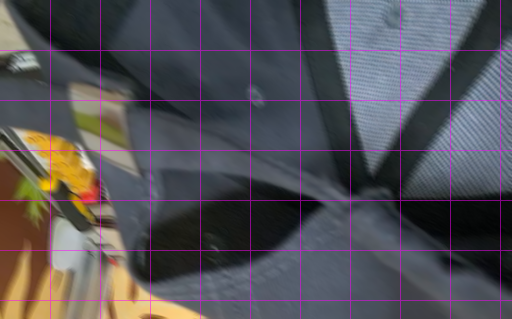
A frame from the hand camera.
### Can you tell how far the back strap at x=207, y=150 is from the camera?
That's 9.0 cm.

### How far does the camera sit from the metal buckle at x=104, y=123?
I'd say 10.2 cm.

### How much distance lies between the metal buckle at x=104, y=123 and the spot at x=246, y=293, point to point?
Around 5.3 cm, point to point.

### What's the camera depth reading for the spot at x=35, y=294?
That's 45.3 cm.

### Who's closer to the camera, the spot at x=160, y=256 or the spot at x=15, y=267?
I'd say the spot at x=160, y=256.

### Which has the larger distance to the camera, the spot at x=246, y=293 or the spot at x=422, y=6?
The spot at x=422, y=6 lies farther out.

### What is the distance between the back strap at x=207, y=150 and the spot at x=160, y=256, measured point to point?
Looks like 3.8 cm.

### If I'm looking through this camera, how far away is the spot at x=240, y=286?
Roughly 11.3 cm.

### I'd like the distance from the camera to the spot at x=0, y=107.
Close to 12.8 cm.

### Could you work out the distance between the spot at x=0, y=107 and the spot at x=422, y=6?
Somewhere around 15.6 cm.

